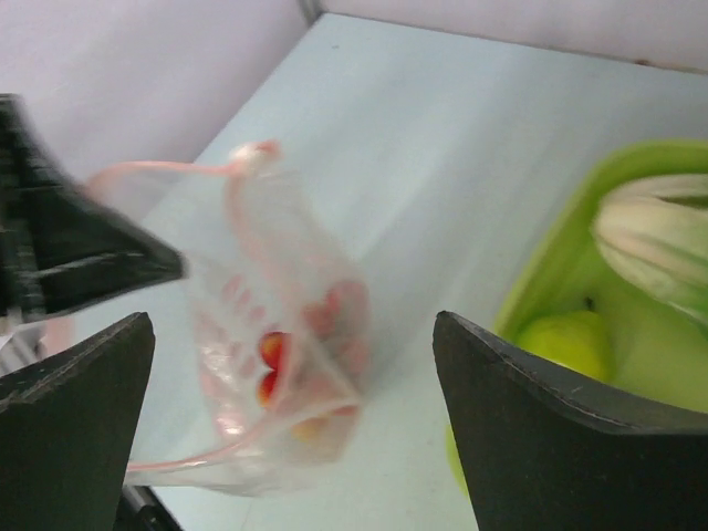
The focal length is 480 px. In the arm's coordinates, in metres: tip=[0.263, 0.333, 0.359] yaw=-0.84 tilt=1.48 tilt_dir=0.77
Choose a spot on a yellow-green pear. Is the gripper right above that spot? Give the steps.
Yellow-green pear: at (570, 337)
Where the gripper would land: (450, 486)
Gap right in the image ≈ 0.117 m
Gap up in the image ≈ 0.090 m
Image right, in the arm's axes = (cos(yaw), sin(yaw)) = (cos(-0.84), sin(-0.84)) = (0.667, -0.745)
Image up, in the arm's axes = (-sin(yaw), cos(yaw)) = (0.745, 0.667)
Move = gap right * image right + gap up * image up = 0.117 * (0.667, -0.745) + 0.090 * (0.745, 0.667) = (0.145, -0.027) m
Goal = tip + move = (0.263, 0.333) + (0.145, -0.027) = (0.408, 0.306) m
Distance to move = sqrt(0.145^2 + (-0.027)^2) = 0.147 m
Lined up (within 0.02 m)? 0.147 >= 0.02, so no
